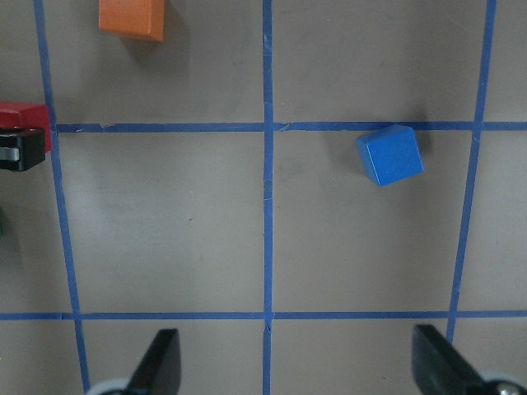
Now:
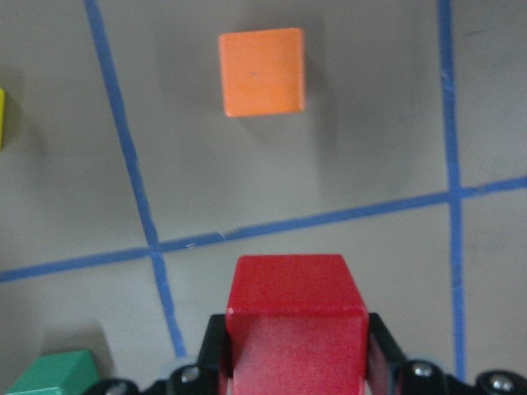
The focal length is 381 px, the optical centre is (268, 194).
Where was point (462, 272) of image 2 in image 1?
[271, 187]
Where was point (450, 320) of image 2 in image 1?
[261, 223]
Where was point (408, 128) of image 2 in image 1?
[238, 71]
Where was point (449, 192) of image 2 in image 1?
[264, 123]
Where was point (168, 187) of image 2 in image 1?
[67, 83]
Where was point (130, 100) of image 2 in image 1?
[48, 16]
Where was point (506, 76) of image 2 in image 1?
[308, 46]
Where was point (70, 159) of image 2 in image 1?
[1, 51]
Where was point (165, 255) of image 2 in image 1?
[58, 134]
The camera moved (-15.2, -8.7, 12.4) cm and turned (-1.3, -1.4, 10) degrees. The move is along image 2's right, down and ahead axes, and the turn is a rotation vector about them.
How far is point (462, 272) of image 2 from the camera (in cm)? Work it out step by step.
In image 1: (271, 187)
Lens distortion: small
Corrected for the turn = (271, 187) rotated by (1.3, 1.4, -10) degrees = (278, 177)
Parallax in x = 278 - 462 = -184 px
Pixels from centre = 278 - 268 = 10 px
Depth = (focal length * move right - pixels from centre * move ahead) / parallax = (381 * (-15.2) - 10 * 12.4) / (-184) = (-5791.2 - 124) / (-184) = -5915.2 / (-184) = 32.1 cm
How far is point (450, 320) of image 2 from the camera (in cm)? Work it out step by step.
In image 1: (261, 223)
Lens distortion: small
Corrected for the turn = (261, 223) rotated by (1.3, 1.4, -10) degrees = (275, 214)
Parallax in x = 275 - 450 = -175 px
Pixels from centre = 275 - 268 = 7 px
Depth = (focal length * move right - pixels from centre * move ahead) / parallax = (381 * (-15.2) - 7 * 12.4) / (-175) = (-5791.2 - 86.8) / (-175) = -5878 / (-175) = 33.6 cm
